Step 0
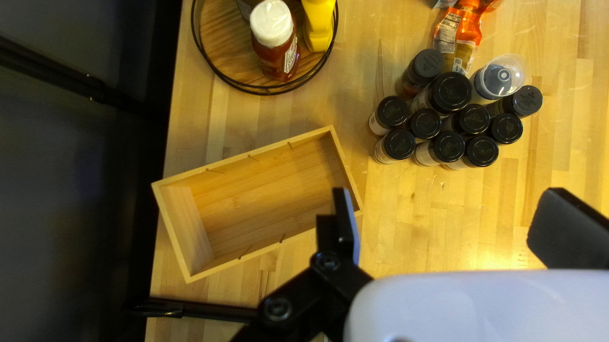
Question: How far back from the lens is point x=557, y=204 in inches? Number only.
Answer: 5.3

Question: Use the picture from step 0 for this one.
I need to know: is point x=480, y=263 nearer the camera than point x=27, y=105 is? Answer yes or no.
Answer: No.

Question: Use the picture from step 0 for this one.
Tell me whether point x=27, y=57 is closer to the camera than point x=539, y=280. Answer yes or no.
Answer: No.

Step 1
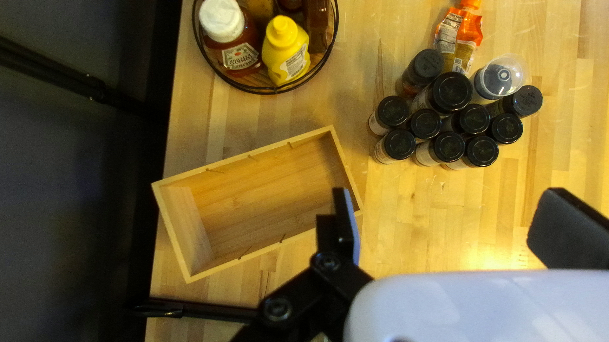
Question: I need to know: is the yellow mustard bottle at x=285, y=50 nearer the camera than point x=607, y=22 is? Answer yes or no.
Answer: Yes.

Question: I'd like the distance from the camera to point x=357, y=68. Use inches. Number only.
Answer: 22.9

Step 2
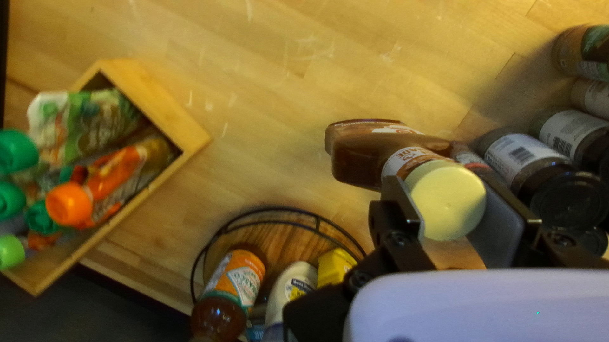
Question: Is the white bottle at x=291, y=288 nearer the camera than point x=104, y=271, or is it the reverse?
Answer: white bottle at x=291, y=288

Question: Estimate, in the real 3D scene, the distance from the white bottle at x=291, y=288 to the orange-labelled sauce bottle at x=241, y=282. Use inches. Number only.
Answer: 2.4

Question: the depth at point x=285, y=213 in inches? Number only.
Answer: 16.5

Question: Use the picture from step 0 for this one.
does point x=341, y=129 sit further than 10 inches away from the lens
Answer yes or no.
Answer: Yes.

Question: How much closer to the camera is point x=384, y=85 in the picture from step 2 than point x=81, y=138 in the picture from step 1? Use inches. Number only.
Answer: 9.9

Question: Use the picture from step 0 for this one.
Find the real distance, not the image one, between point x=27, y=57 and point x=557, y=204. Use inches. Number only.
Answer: 25.1

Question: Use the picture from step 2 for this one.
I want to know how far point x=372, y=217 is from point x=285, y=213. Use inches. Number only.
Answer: 11.2

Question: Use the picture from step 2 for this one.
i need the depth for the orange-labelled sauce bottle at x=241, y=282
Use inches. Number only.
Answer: 14.0

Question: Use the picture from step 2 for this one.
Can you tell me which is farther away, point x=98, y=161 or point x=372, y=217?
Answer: point x=98, y=161

